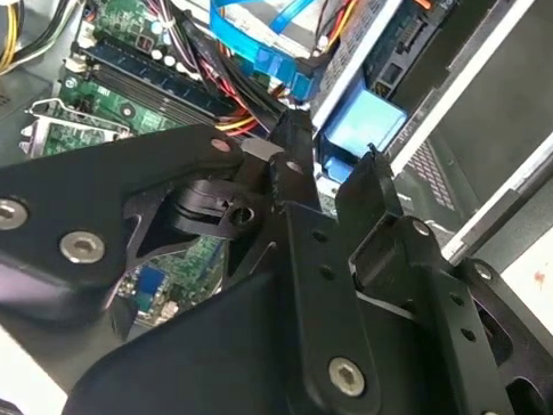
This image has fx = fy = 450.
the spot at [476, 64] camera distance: 16.7 cm
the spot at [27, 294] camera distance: 6.4 cm
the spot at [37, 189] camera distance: 7.3 cm
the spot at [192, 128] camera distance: 11.1 cm
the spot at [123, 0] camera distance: 29.8 cm
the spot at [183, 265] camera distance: 43.0 cm
